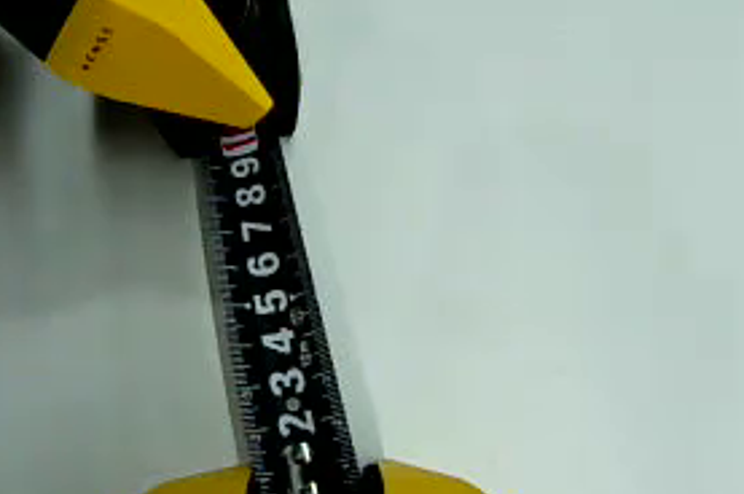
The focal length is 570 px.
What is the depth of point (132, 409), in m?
0.136
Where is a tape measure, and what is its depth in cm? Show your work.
Location: (283, 379)
Endpoints: (221, 340), (320, 316)
Size in the image = sqrt((320 - 221)**2 + (340 - 316)**2) = 102 px
True size ~ 2.2 cm
Distance from the camera = focal length * true size / size in the image = 570 * 2.2 / 102 = 12.3 cm
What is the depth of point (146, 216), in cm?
16.4
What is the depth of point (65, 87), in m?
0.192
